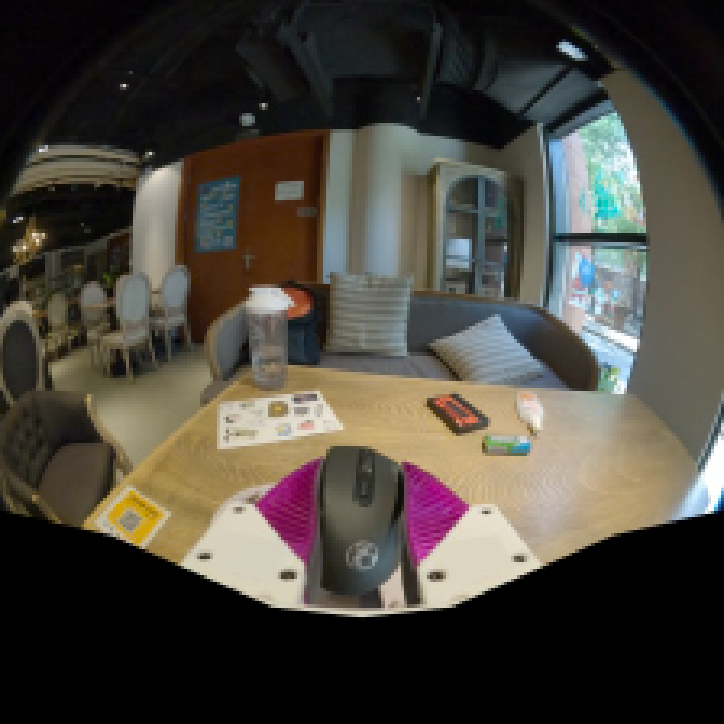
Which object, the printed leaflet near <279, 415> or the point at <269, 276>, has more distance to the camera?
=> the point at <269, 276>
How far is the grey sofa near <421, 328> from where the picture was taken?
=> 1.51 m
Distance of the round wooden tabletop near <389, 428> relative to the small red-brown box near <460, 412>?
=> 0.15 m
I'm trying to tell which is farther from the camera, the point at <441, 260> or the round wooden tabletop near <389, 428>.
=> the point at <441, 260>
